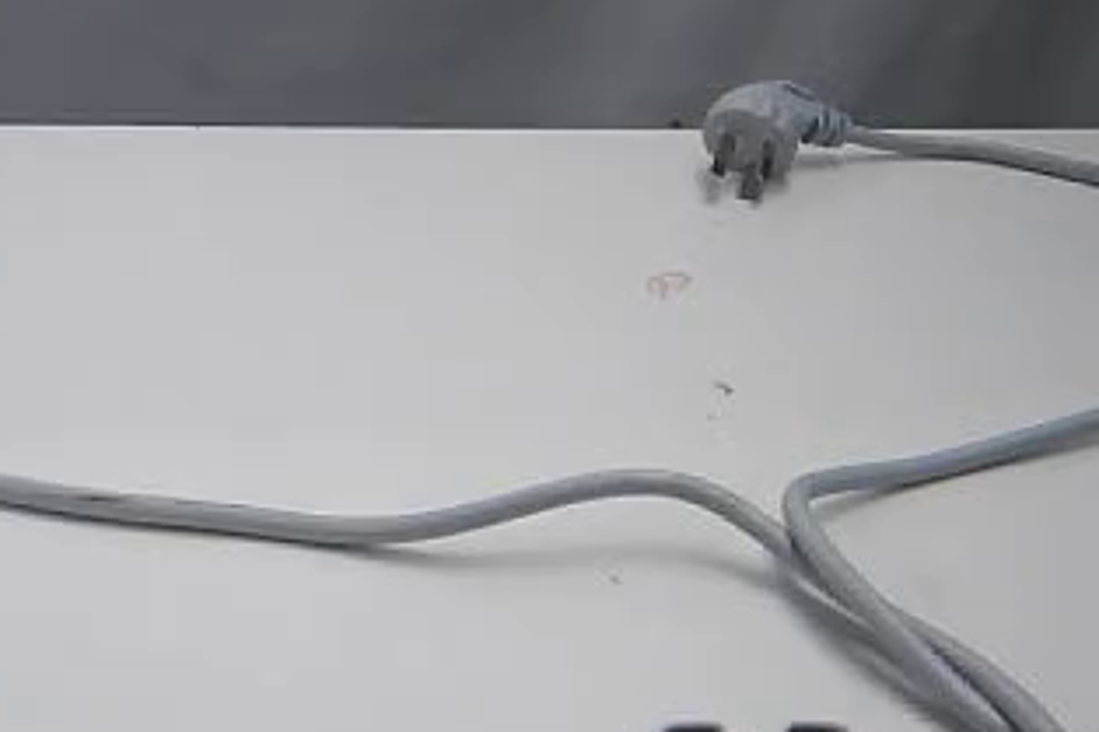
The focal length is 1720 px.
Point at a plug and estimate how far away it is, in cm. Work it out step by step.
Position in the image: (754, 127)
Endpoints: (711, 168), (813, 94)
Span in pixels = sqrt((813 - 711)^2 + (168 - 94)^2) = 126 px
Actual span ≈ 4.7 cm
Distance = focal length * actual span / span in pixels = 1720 * 4.7 / 126 = 64.2 cm
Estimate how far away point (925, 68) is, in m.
0.97
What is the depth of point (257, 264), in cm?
56.9
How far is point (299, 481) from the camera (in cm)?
46.6
